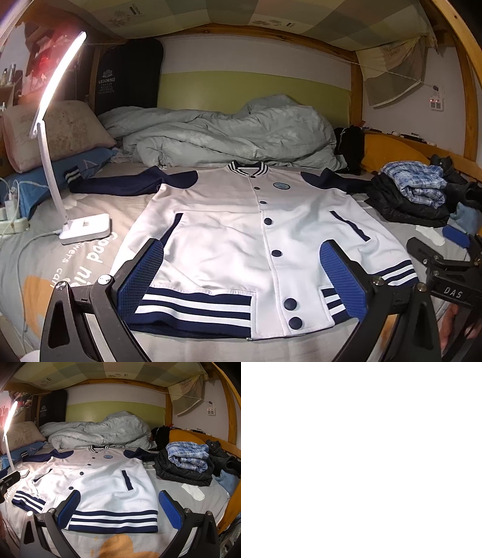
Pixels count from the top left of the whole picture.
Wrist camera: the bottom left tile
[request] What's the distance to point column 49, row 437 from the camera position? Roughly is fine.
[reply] 795 mm
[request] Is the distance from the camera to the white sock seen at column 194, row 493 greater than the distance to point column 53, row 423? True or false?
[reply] false
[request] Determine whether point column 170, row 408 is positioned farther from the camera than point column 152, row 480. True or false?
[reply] true
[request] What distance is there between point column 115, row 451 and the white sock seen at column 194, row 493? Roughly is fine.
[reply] 617 mm
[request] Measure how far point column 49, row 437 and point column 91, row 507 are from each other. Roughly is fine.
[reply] 1023 mm
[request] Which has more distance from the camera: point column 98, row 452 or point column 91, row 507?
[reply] point column 98, row 452
